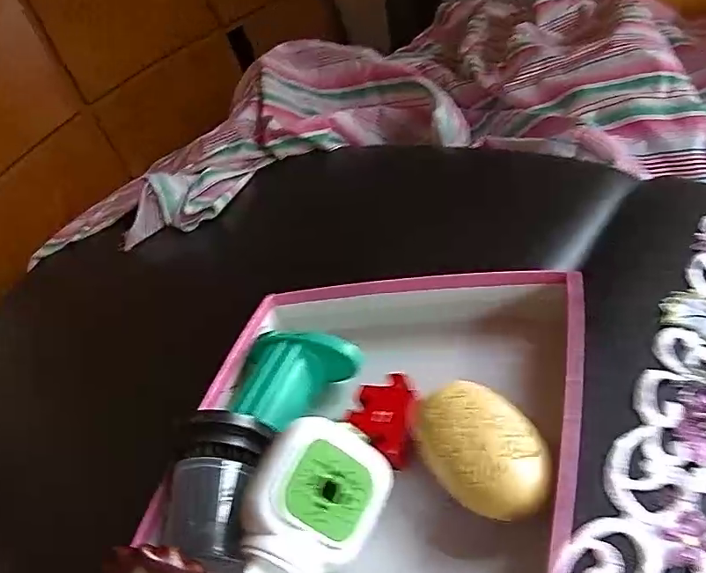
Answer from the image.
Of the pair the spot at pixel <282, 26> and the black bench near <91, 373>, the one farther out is the spot at pixel <282, 26>.
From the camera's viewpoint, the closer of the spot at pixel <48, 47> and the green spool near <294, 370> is the green spool near <294, 370>.
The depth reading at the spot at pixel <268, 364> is 10.9 inches.
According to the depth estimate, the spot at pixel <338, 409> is 11.1 inches from the camera.
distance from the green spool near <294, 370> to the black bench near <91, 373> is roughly 10.7 inches
